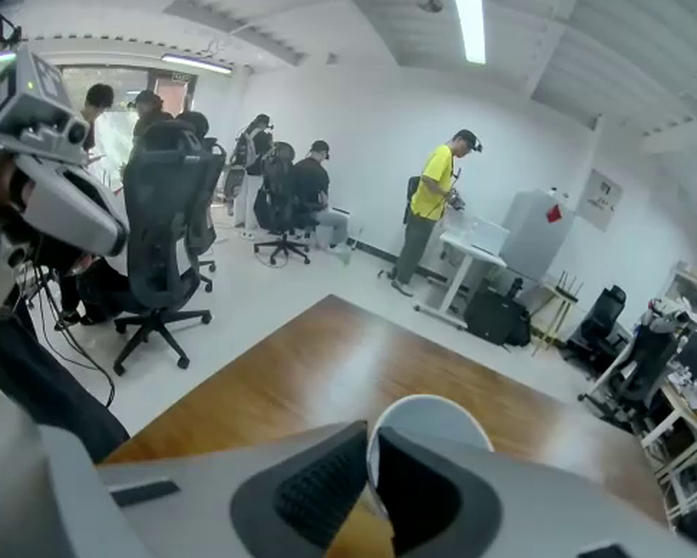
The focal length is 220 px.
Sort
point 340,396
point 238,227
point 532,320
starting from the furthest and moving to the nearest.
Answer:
point 238,227
point 532,320
point 340,396

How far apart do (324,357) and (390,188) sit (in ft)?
9.677

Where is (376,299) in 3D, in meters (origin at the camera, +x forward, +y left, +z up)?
(2.110, -0.274, -0.196)

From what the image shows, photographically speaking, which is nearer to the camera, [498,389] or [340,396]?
[340,396]

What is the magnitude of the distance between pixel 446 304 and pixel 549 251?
1254mm

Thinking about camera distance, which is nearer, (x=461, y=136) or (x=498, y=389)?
(x=498, y=389)

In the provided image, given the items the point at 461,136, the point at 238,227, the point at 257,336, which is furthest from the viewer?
the point at 238,227

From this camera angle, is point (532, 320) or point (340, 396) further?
point (532, 320)

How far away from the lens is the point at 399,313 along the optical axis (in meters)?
1.959

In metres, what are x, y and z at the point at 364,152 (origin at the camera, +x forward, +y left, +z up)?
(2.903, -0.202, 1.791)

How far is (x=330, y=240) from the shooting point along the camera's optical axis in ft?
9.515

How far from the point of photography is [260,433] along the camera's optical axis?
7.97 inches

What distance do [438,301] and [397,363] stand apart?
7.311 ft

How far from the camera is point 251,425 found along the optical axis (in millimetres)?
210

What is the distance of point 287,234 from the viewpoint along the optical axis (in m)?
2.544

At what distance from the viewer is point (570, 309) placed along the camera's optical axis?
1880 millimetres

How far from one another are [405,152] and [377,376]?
3037 millimetres

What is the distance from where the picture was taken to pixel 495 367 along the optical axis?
1.483 metres

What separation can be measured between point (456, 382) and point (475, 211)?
2.674 metres

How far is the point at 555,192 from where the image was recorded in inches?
63.51

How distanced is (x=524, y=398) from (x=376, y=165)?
3146 millimetres

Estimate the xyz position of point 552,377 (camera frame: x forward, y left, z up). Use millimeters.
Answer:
(1464, -2040, -931)

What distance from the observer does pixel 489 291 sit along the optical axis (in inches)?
67.90
